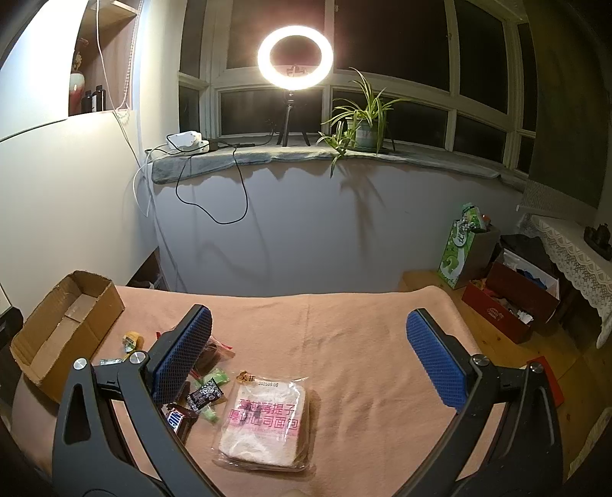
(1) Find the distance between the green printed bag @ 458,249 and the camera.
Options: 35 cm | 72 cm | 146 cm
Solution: 72 cm
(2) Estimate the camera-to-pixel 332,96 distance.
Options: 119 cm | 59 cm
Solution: 119 cm
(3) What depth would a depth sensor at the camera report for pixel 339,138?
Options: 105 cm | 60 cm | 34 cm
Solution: 60 cm
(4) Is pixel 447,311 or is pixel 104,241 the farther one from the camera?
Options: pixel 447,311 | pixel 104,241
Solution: pixel 104,241
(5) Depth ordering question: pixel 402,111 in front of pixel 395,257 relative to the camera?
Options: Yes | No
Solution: No
